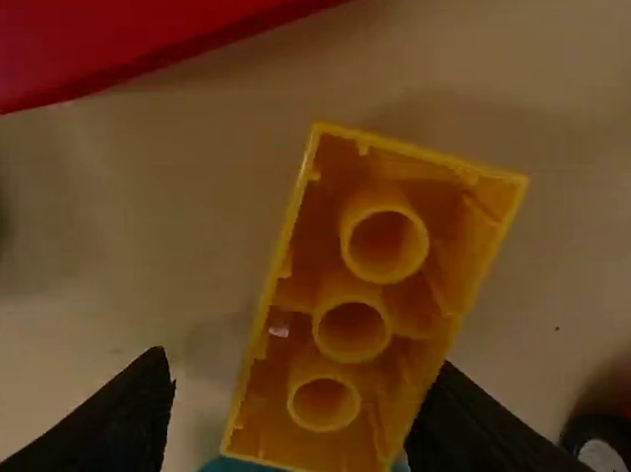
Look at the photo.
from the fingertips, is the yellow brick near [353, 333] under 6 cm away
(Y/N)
Y
